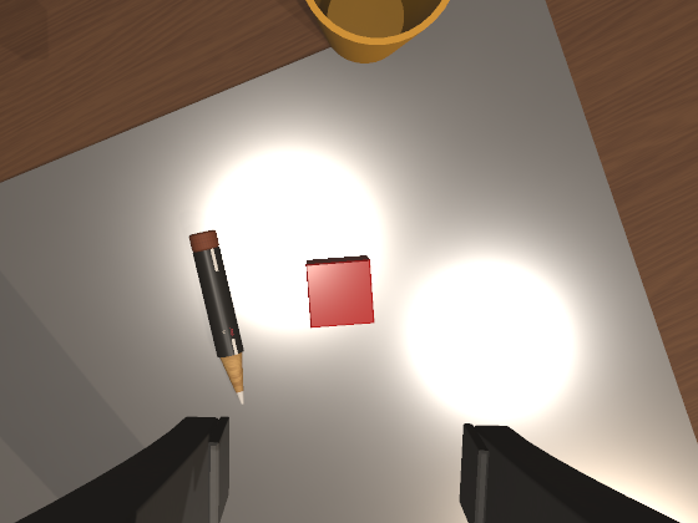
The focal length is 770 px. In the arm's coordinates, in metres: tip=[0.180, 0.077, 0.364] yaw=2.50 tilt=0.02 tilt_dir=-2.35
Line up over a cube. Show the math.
Cube: pixel (339, 292)
Where the gripper would land: (330, 285)
Error right in the image: about 0.004 m
Error up in the image: about -0.004 m
Image right, in the arm's axes = (cos(yaw), sin(yaw)) = (cos(2.50), sin(2.50)) = (-0.801, 0.598)
Image up, in the arm's axes = (-sin(yaw), cos(yaw)) = (-0.598, -0.801)
Move = error right * image right + error up * image up = 0.004 * (-0.801, 0.598) + (-0.004) * (-0.598, -0.801) = (-0.001, 0.006) m
Goal = tip + move = (0.180, 0.077) + (-0.001, 0.006) = (0.179, 0.083) m
Distance to move = sqrt((-0.001)^2 + 0.006^2) = 0.006 m
Lined up before the move (within 0.02 m)? 0.006 < 0.02, so yes
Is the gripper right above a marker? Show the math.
Marker: pixel (219, 305)
Where the gripper would land: (330, 285)
Error right in the image: about -0.064 m
Error up in the image: about -0.016 m
Image right, in the arm's axes = (cos(yaw), sin(yaw)) = (cos(2.50), sin(2.50)) = (-0.801, 0.598)
Image up, in the arm's axes = (-sin(yaw), cos(yaw)) = (-0.598, -0.801)
Move = error right * image right + error up * image up = -0.064 * (-0.801, 0.598) + (-0.016) * (-0.598, -0.801) = (0.061, -0.025) m
Goal = tip + move = (0.180, 0.077) + (0.061, -0.025) = (0.241, 0.052) m
Distance to move = sqrt(0.061^2 + (-0.025)^2) = 0.066 m
Lined up (within 0.02 m)? 0.066 >= 0.02, so no
